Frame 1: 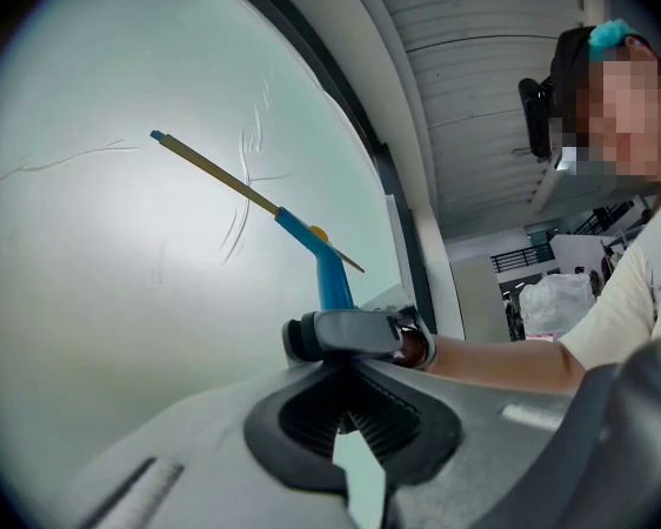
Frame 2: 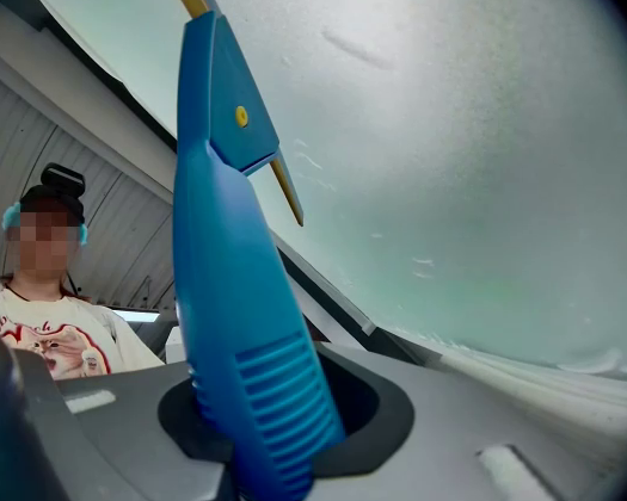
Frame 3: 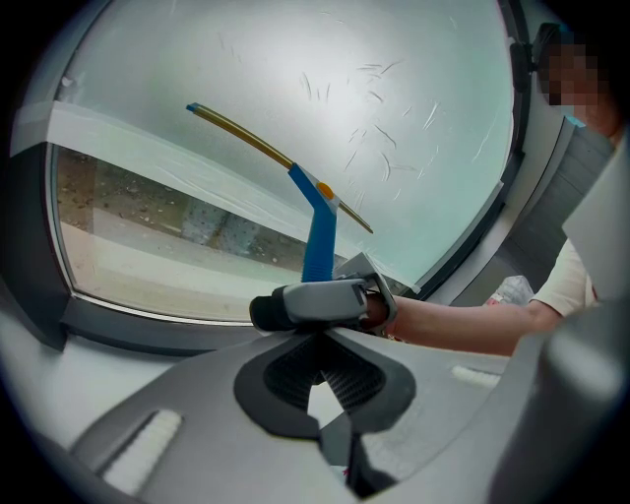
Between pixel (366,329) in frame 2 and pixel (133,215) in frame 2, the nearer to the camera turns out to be pixel (366,329) in frame 2.
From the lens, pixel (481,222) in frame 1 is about 2.32m away.
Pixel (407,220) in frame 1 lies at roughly 0.92m from the camera.
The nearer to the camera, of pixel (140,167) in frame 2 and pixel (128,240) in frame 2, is pixel (140,167) in frame 2.
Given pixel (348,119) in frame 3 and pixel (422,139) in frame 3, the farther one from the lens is pixel (422,139) in frame 3.
